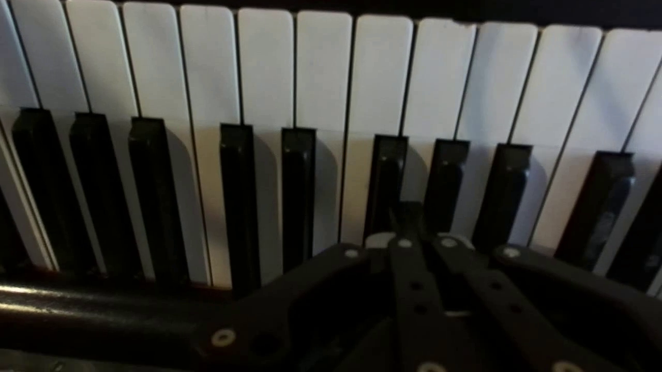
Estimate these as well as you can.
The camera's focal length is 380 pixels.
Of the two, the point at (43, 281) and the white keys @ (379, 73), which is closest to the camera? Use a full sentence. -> Depth-wise, of the point at (43, 281) and the white keys @ (379, 73), the nearer is the white keys @ (379, 73).
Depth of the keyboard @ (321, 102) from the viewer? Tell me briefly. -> From the lens, the keyboard @ (321, 102) is about 16 cm away.
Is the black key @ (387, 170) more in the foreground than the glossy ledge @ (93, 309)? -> Yes.
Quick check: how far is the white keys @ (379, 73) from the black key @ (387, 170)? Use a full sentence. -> The straight-line distance between the white keys @ (379, 73) and the black key @ (387, 170) is 4 cm.
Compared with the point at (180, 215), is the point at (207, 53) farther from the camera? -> No.
